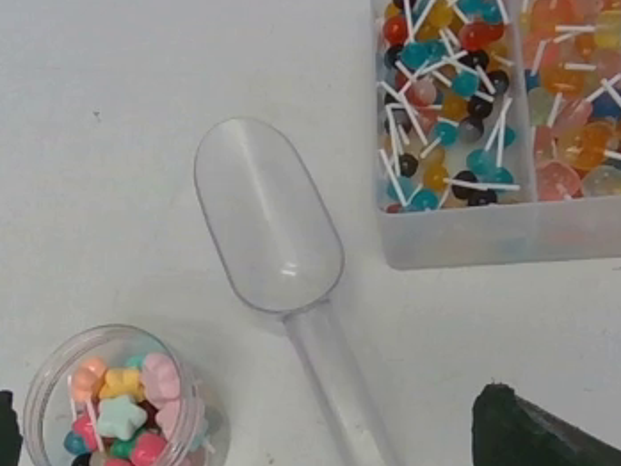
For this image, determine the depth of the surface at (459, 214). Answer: About 36.0 centimetres
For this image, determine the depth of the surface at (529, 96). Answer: About 41.4 centimetres
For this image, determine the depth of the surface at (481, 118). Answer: About 43.1 centimetres
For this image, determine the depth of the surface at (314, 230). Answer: About 43.2 centimetres
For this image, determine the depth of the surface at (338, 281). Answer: About 41.4 centimetres
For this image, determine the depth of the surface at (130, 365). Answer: About 36.7 centimetres
